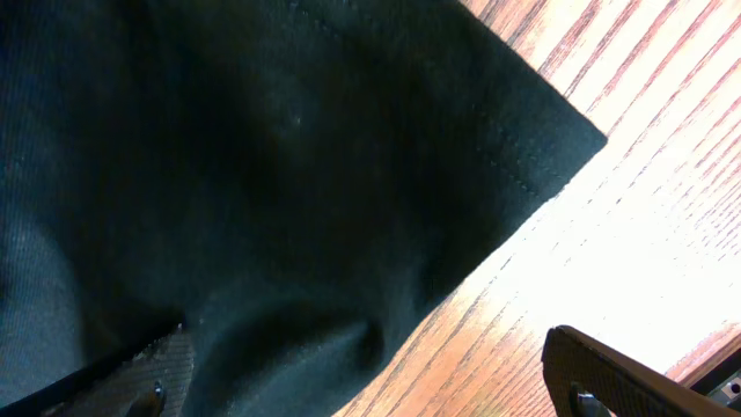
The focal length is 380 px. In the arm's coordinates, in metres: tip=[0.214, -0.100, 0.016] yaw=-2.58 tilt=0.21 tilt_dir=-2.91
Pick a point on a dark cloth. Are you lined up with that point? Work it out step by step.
Dark cloth: pixel (279, 158)
Going straight down, the gripper lands at: (352, 287)
Gap right in the picture ≈ -0.017 m
Gap up in the picture ≈ 0.042 m
Picture right, in the arm's axes = (cos(yaw), sin(yaw)) = (cos(-2.58), sin(-2.58)) = (-0.846, -0.533)
Picture up, in the arm's axes = (-sin(yaw), cos(yaw)) = (0.533, -0.846)
Move = gap right * picture right + gap up * picture up = -0.017 * (-0.846, -0.533) + 0.042 * (0.533, -0.846) = (0.037, -0.026) m
Goal = tip + move = (0.214, -0.100) + (0.037, -0.026) = (0.251, -0.126) m
Length of the move = sqrt(0.037^2 + (-0.026)^2) = 0.045 m
Lined up (within 0.02 m)? 0.045 >= 0.02, so no
